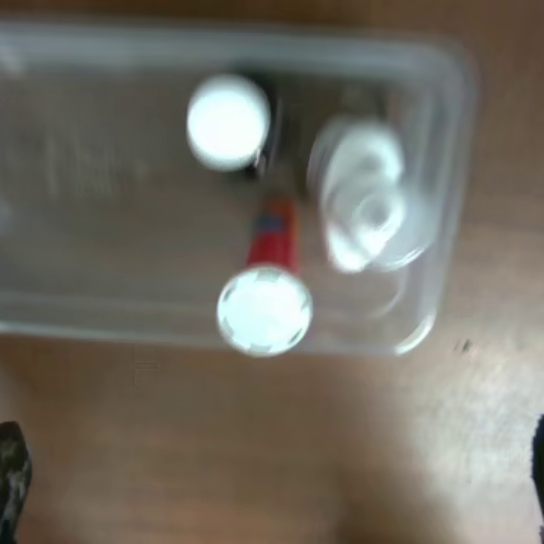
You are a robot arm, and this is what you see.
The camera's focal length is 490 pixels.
fingertip distance (the white cap located at x=265, y=310) - 0.085 m
